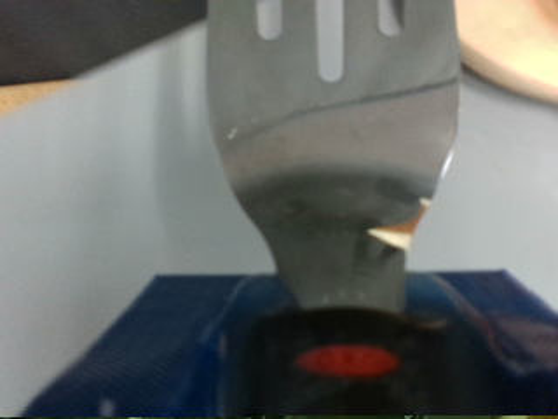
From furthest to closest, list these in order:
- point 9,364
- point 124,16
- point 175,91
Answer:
1. point 124,16
2. point 175,91
3. point 9,364

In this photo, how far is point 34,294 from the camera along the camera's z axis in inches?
6.04

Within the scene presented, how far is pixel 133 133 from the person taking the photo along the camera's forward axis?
0.549 feet

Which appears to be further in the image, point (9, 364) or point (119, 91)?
point (119, 91)

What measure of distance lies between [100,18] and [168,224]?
1.047 feet

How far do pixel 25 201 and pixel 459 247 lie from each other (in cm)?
12.9

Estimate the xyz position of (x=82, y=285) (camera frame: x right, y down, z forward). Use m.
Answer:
(-0.059, 0.022, 0.154)

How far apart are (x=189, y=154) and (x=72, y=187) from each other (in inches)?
1.43

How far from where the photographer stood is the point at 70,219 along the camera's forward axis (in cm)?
16.0

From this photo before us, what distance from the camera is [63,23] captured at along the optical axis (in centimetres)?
41.3

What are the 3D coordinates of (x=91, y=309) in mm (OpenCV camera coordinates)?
(-56, 29, 152)

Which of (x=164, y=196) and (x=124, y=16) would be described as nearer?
(x=164, y=196)

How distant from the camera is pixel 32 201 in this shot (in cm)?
16.1

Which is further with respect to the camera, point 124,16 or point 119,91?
point 124,16

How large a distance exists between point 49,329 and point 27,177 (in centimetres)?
4.7

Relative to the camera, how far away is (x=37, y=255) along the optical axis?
0.157 metres

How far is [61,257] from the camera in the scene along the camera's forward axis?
0.157 m

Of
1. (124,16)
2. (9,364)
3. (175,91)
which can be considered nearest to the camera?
(9,364)

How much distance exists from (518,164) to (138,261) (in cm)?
11.6

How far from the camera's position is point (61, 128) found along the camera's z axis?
0.167 m

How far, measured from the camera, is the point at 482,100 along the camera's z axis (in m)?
0.166

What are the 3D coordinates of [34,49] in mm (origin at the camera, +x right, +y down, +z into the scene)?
(-204, -127, 431)

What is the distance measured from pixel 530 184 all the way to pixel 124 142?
124 millimetres
